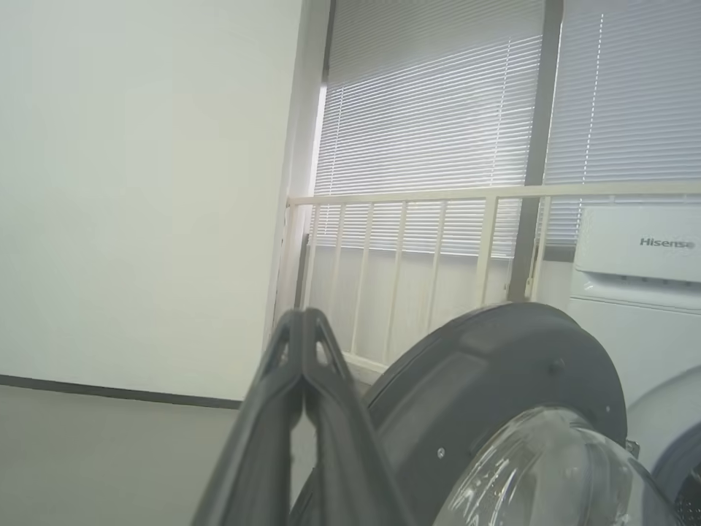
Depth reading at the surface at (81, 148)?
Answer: approximately 1.098 m
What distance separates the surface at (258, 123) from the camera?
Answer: approximately 1.299 m
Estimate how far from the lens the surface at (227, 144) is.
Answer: approximately 1.270 m
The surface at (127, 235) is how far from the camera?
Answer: approximately 1.183 m
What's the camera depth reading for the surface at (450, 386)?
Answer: approximately 0.237 m
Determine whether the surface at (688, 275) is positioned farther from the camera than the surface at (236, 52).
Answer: no
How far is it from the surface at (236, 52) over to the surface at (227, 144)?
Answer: approximately 0.338 m
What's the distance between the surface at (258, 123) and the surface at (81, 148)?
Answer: approximately 0.624 m
